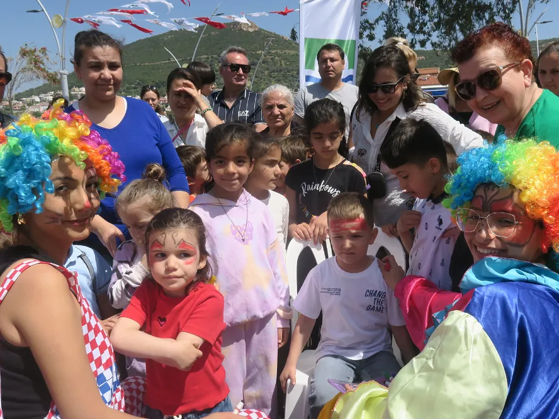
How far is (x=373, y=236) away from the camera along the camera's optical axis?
113 inches

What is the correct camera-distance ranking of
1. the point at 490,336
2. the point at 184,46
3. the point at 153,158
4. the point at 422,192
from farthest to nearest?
the point at 184,46 → the point at 153,158 → the point at 422,192 → the point at 490,336

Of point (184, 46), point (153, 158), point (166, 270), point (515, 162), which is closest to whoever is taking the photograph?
point (515, 162)

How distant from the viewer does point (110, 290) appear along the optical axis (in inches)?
100

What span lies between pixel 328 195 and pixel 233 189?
929 millimetres

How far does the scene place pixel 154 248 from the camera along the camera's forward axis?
87.8 inches

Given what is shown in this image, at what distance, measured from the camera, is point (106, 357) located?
1779mm

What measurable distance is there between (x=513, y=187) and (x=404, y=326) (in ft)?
4.13

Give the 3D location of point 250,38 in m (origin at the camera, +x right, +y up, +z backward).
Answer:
(-4.10, 23.99, -67.71)

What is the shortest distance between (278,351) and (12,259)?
2063mm

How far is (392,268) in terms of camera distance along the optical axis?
8.93 ft

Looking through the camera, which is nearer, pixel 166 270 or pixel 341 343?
pixel 166 270

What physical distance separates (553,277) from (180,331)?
1.48m

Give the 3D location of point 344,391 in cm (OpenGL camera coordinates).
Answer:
(32, -91, -243)

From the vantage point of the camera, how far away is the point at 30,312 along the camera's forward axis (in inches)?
57.3

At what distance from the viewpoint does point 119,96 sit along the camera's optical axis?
10.6 ft

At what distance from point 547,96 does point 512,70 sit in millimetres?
197

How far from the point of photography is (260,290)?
2.85 meters

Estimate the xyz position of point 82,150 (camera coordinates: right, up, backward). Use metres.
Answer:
(-0.74, 0.22, -1.82)

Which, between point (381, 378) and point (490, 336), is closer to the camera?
point (490, 336)

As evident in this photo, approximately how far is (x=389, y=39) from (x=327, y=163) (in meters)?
1.63

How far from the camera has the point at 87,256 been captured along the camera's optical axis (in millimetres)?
2605
